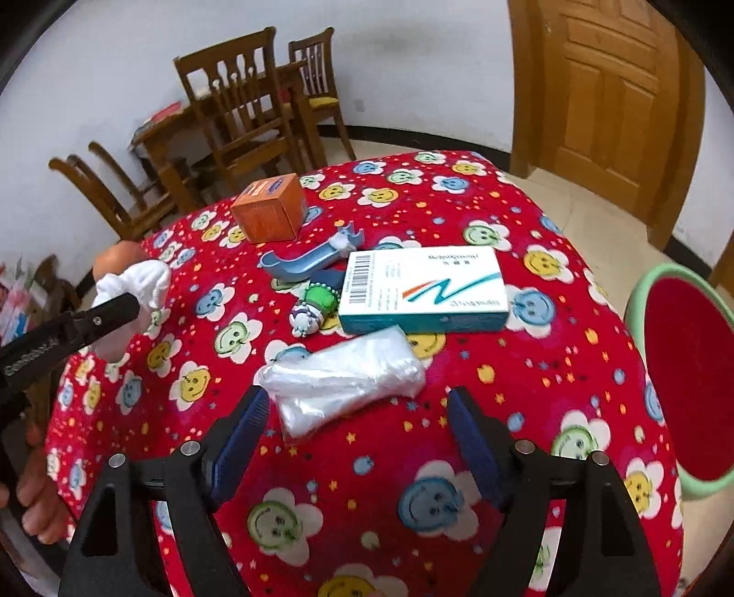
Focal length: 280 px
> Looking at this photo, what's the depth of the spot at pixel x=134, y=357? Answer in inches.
7.3 inches
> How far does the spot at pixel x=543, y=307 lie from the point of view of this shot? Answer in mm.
144 millimetres
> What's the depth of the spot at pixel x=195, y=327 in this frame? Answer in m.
0.191 metres
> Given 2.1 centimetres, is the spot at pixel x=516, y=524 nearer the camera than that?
No
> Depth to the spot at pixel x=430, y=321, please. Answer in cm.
14.0 centimetres
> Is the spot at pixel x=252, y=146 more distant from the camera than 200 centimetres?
No
